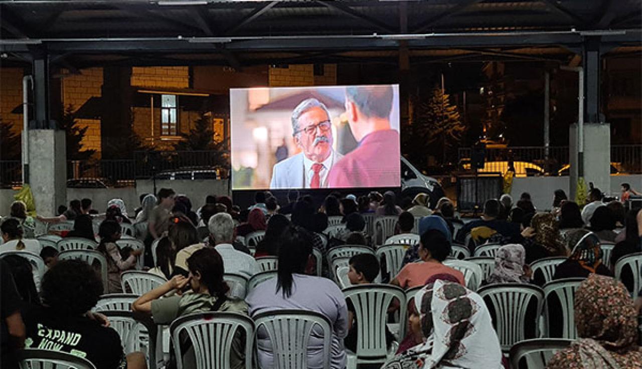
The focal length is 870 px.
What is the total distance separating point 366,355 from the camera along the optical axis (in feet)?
18.8

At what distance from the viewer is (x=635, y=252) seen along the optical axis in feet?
22.4

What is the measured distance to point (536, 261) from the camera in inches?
256

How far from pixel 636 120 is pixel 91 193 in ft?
79.0

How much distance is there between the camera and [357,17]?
54.4 feet

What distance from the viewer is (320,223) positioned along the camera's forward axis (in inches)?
394

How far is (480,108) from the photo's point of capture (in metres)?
41.1

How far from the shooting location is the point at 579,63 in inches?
867

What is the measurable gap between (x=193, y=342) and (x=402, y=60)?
51.3 feet

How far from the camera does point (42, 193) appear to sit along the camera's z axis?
18.6 meters

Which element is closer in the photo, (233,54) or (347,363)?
(347,363)

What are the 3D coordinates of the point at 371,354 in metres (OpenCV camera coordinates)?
(0.33, 1.12, 5.72)

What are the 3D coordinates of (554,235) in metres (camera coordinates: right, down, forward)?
(1.88, 0.41, 6.99)

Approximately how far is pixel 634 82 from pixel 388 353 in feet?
111

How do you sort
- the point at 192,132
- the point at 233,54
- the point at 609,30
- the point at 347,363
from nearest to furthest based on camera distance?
the point at 347,363 < the point at 609,30 < the point at 233,54 < the point at 192,132

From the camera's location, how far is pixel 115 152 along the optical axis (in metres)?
29.5

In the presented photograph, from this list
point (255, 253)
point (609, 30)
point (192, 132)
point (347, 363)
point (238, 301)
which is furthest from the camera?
point (192, 132)

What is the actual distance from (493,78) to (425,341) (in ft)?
122

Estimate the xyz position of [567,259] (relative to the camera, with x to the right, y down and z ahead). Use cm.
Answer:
(169, 52, 598)

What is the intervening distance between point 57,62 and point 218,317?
647 inches

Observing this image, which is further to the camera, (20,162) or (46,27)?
(20,162)

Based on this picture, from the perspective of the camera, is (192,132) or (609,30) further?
(192,132)

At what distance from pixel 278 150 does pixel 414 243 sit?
434 inches
